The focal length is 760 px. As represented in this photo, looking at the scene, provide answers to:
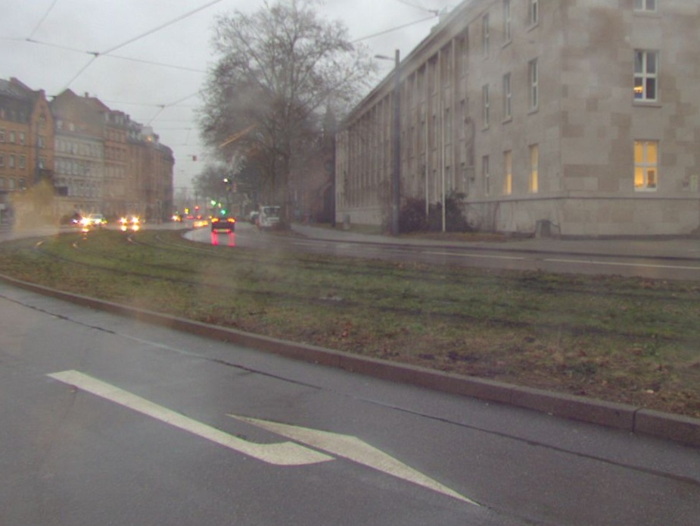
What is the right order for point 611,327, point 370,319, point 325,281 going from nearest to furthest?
point 611,327 → point 370,319 → point 325,281

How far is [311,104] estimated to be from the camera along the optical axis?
193 feet

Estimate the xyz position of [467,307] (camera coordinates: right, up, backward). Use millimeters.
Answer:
(1692, -619, -10771)

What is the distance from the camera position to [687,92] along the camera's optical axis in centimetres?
2871

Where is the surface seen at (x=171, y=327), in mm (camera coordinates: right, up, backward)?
(-2155, -745, -9639)

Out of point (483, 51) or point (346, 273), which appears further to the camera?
point (483, 51)

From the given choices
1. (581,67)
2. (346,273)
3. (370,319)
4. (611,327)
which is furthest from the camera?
(581,67)

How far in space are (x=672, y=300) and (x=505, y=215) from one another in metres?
23.7

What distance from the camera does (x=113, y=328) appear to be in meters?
9.91

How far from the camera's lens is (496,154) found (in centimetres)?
3573

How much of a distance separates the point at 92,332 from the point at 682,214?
25272mm

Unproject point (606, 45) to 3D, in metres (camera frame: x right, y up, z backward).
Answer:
(10.03, 8.22, -28.10)

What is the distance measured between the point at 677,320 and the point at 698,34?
2374 centimetres

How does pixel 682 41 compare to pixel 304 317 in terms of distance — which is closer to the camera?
pixel 304 317

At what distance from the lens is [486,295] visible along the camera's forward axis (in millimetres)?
12600

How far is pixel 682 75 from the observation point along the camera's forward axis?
2862 centimetres

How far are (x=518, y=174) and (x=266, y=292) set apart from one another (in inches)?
853

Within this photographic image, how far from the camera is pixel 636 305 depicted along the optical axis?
11004 millimetres

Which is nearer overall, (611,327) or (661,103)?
(611,327)

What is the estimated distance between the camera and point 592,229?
28.4m

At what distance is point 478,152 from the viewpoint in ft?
126

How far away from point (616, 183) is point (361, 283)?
17.4 m

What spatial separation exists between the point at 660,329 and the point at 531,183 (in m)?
24.0
